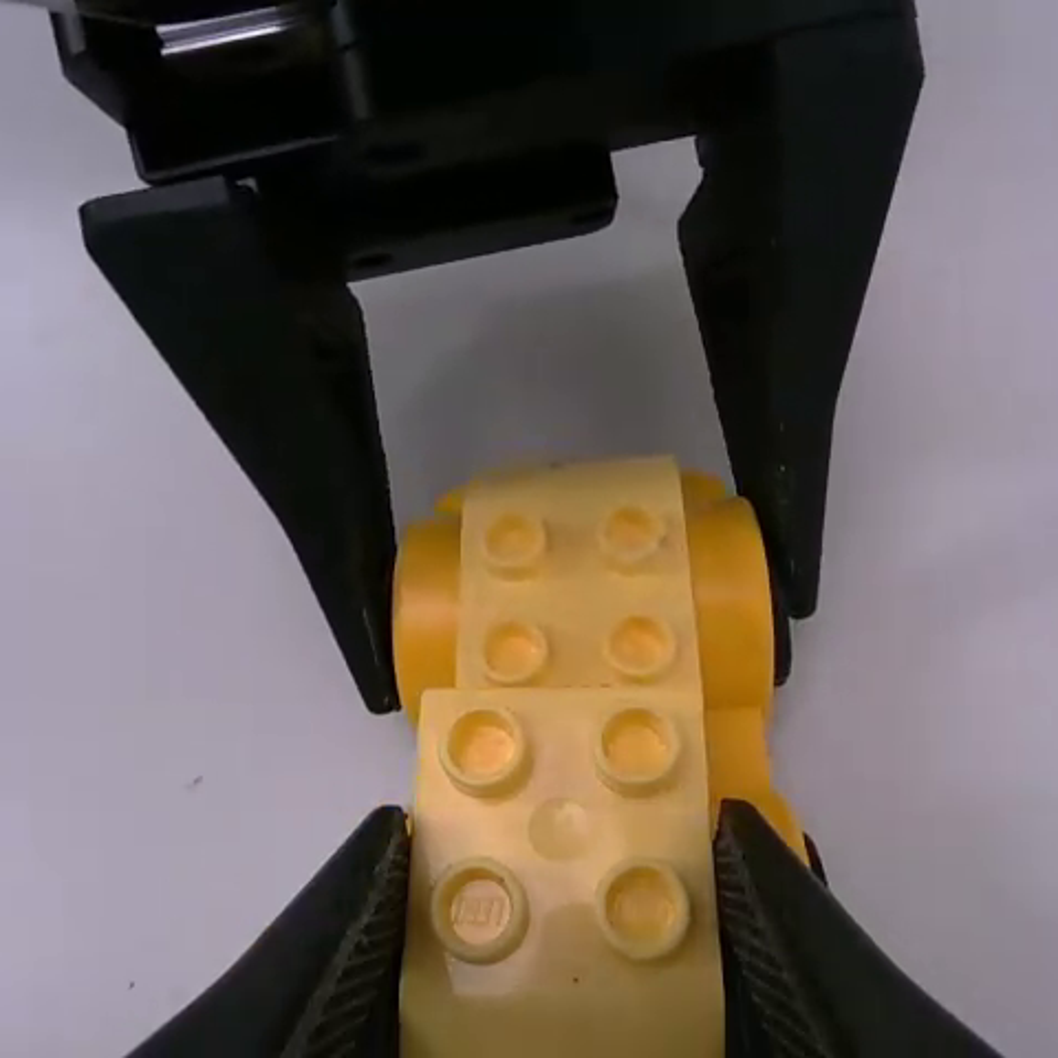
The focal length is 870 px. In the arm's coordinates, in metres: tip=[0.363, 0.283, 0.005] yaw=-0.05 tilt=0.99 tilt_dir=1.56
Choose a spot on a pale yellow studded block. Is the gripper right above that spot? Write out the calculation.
Pale yellow studded block: at (558, 929)
Going straight down, the gripper lands at: (566, 856)
Offset right in the picture ≈ -0.001 m
Offset up in the picture ≈ -0.009 m
Picture right, in the arm's axes = (cos(yaw), sin(yaw)) = (cos(-0.05), sin(-0.05)) = (0.999, -0.050)
Picture up, in the arm's axes = (-sin(yaw), cos(yaw)) = (0.050, 0.999)
Move = offset right × picture right + offset up × picture up = -0.001 × (0.999, -0.050) + (-0.009) × (0.050, 0.999) = (-0.001, -0.009) m
Target = tip + move = (0.363, 0.283) + (-0.001, -0.009) = (0.362, 0.274) m
Distance to move = √((-0.001)² + (-0.009)²) = 0.009 m
Lined up (within 0.02 m)? 0.009 < 0.02, so yes
